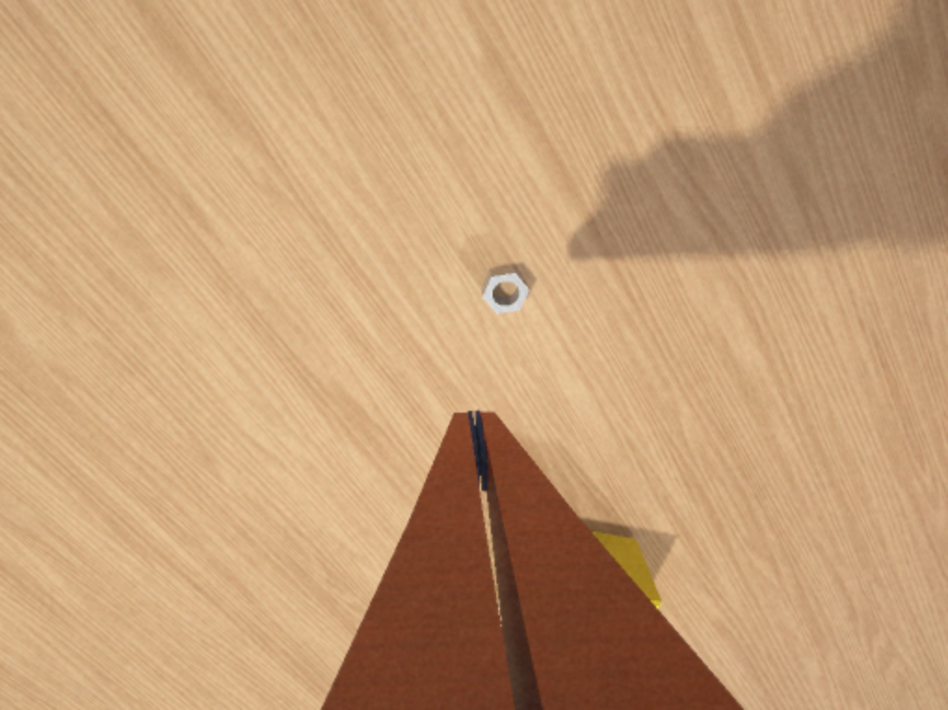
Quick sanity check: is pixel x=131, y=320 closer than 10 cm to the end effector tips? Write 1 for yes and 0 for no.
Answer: 0
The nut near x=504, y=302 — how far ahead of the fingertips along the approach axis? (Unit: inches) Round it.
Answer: 3 in forward.
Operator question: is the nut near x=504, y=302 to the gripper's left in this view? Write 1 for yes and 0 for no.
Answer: 0
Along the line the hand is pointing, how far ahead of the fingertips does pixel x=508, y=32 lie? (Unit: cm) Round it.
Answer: It's 9 cm.
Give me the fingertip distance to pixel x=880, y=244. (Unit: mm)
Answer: My estimate: 192 mm.
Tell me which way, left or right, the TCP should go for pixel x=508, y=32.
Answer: From what I can see, right.
